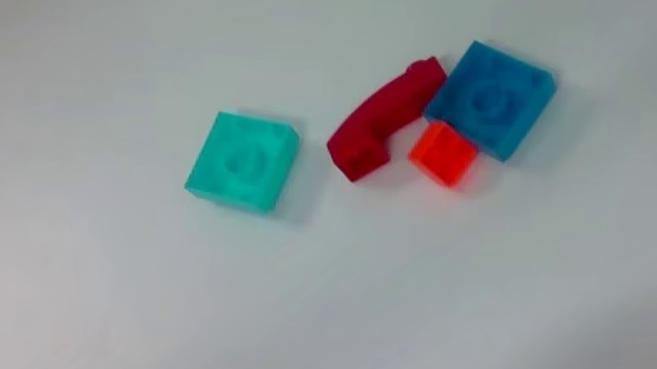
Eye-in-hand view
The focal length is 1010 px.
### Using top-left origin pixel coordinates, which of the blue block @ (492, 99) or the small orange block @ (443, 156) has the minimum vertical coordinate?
the blue block

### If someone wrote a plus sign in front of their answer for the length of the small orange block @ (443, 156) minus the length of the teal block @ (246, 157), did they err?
yes

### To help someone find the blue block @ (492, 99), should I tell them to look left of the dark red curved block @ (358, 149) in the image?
no

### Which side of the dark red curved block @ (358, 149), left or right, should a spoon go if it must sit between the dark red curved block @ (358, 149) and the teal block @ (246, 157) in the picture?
left

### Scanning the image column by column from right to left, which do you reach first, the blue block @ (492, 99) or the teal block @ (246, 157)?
the blue block

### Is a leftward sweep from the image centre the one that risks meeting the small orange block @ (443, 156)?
no

